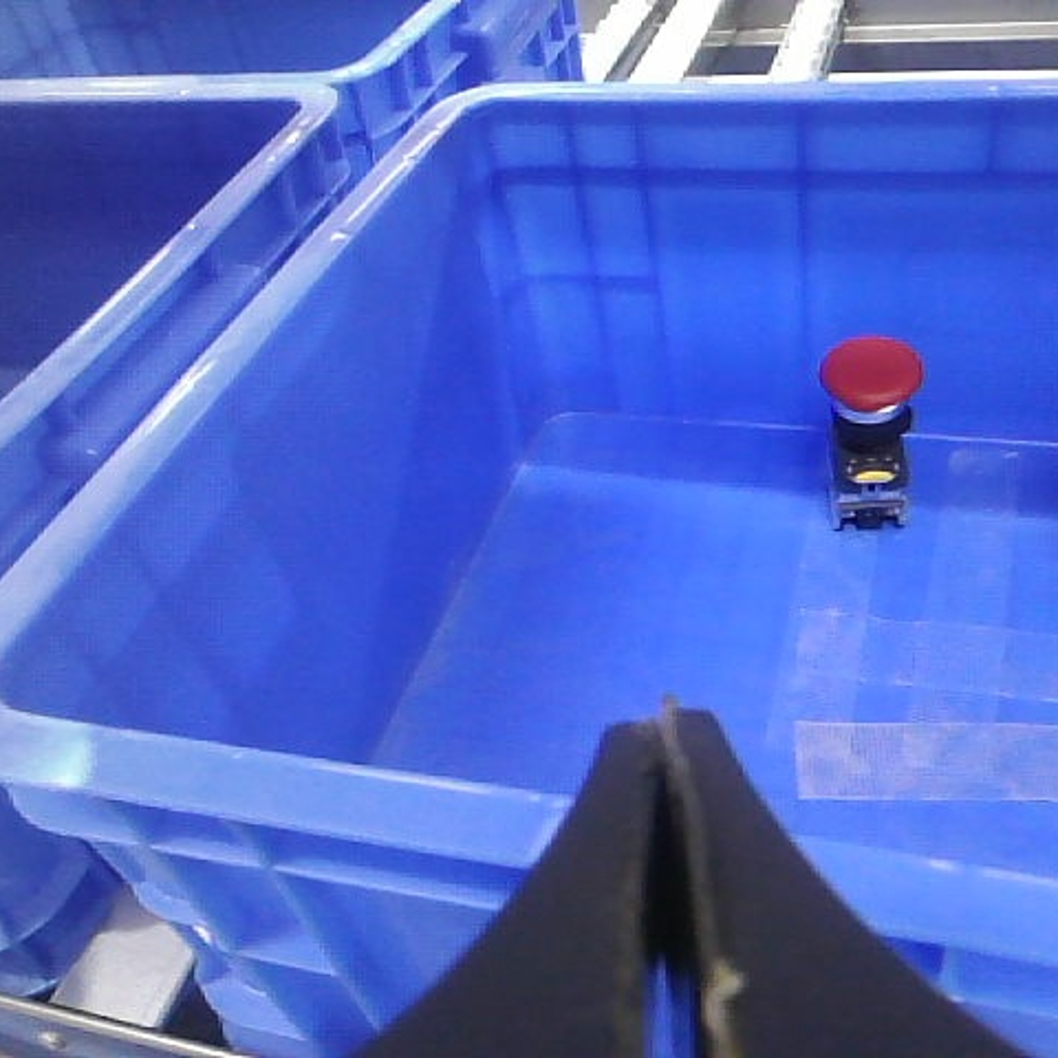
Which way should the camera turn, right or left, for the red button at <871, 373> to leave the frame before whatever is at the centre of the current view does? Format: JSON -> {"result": "left"}
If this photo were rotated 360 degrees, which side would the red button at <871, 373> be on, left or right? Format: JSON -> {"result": "right"}
